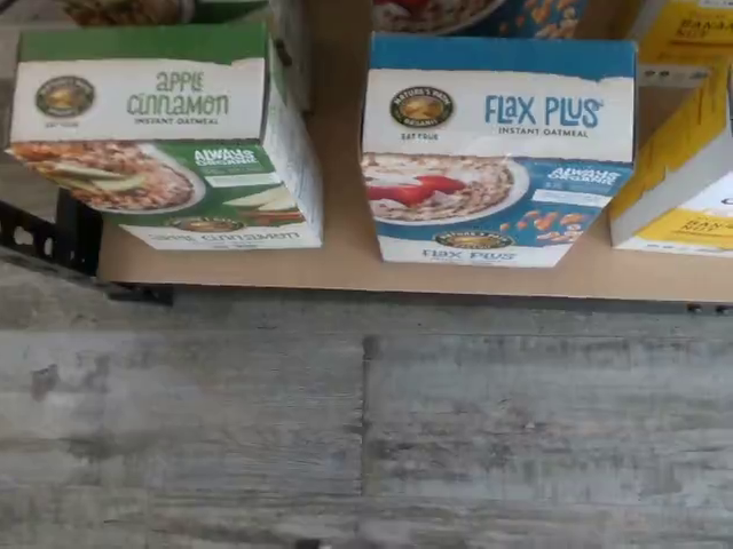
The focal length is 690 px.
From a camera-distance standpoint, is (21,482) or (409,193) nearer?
(409,193)

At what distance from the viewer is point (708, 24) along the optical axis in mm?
422

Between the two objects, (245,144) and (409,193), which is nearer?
(245,144)

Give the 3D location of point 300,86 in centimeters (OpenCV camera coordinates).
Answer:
(-5.4, -14.4, 49.5)

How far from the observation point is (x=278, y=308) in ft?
1.948

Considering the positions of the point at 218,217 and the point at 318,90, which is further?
the point at 318,90

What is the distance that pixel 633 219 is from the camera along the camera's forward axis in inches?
17.80

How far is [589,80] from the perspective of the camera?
315mm

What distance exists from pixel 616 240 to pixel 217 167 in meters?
0.292

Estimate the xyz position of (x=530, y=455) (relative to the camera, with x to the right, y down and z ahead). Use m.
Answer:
(0.125, 0.136, 0.559)

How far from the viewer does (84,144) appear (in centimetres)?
32.7

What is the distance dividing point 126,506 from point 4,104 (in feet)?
1.244

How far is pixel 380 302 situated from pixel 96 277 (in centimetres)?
22.4

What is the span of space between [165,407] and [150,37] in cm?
34.5

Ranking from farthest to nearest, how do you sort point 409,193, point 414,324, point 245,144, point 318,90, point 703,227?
1. point 414,324
2. point 318,90
3. point 703,227
4. point 409,193
5. point 245,144

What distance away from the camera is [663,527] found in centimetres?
54.4

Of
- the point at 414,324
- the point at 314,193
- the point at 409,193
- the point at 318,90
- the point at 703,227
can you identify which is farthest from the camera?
the point at 414,324

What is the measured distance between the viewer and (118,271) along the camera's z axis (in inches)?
20.75

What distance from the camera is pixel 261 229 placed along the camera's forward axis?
0.453 metres

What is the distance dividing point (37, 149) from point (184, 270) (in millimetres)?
200

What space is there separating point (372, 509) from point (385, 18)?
0.373 meters

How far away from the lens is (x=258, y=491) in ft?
1.880

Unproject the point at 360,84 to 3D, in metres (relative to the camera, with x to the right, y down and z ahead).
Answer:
(-0.013, -0.159, 0.541)
